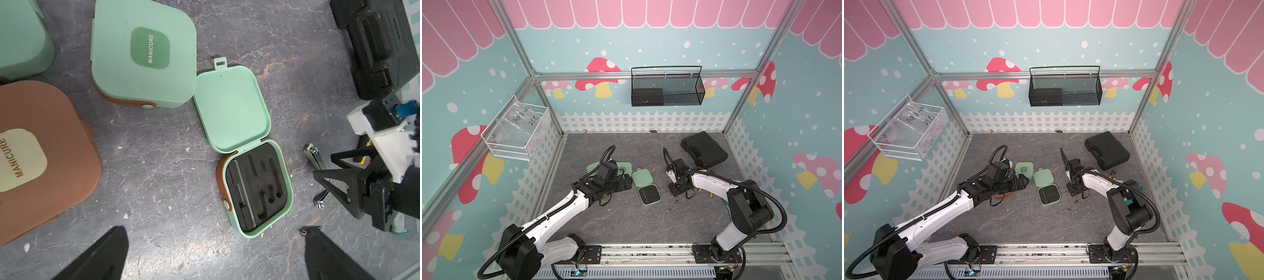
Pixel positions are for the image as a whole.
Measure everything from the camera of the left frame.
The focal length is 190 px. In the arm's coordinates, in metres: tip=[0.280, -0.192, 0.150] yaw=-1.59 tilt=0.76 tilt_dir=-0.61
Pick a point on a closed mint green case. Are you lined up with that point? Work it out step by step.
Closed mint green case: pixel (143, 48)
Spot straight below the gripper: (158, 195)
Error right in the image ≈ -0.026 m
Error up in the image ≈ 0.148 m
Image right, in the arm's axes = (cos(yaw), sin(yaw)) = (cos(-1.59), sin(-1.59)) = (-0.019, -1.000)
Image up, in the arm's axes = (-sin(yaw), cos(yaw)) = (1.000, -0.019)
Move = error right · image right + error up · image up = -0.026 · (-0.019, -1.000) + 0.148 · (1.000, -0.019) = (0.148, 0.023) m
New position = tip + move = (0.280, -0.192) + (0.148, 0.023) = (0.428, -0.169) m
Distance to move = √(0.148² + 0.023²) = 0.150 m
Lined up (within 0.02 m)? 0.150 ≥ 0.02, so no
